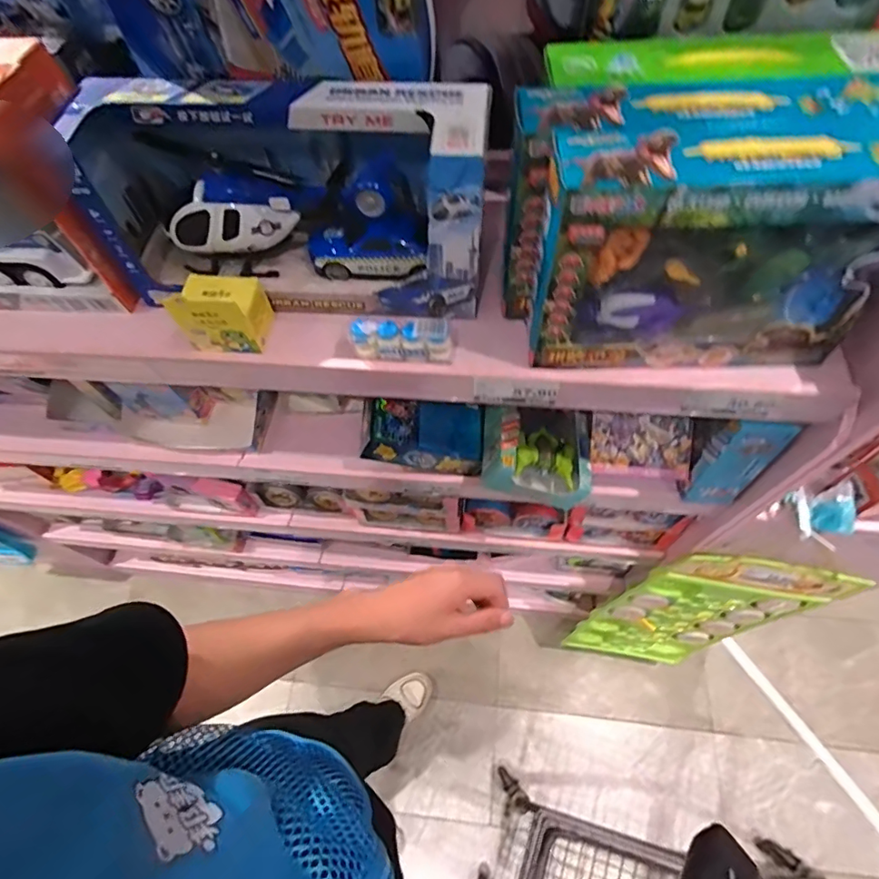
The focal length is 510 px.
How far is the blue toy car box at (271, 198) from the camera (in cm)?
53.0
